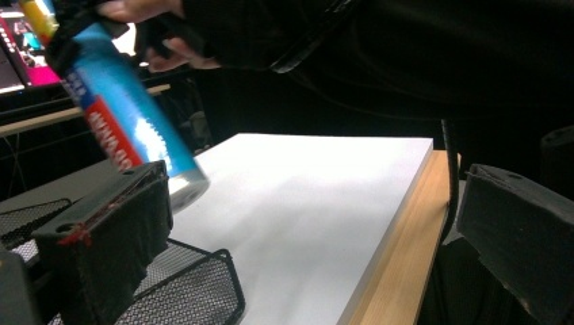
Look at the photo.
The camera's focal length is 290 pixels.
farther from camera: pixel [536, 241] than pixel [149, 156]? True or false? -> False
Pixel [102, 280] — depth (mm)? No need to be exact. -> Approx. 63 millimeters
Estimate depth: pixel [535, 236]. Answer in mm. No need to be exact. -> Approx. 68 millimeters
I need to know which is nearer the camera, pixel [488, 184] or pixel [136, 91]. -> Pixel [488, 184]
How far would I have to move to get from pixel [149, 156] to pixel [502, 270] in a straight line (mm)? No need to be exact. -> Approx. 198 millimeters
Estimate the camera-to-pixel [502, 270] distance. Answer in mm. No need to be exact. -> Approx. 77 millimeters
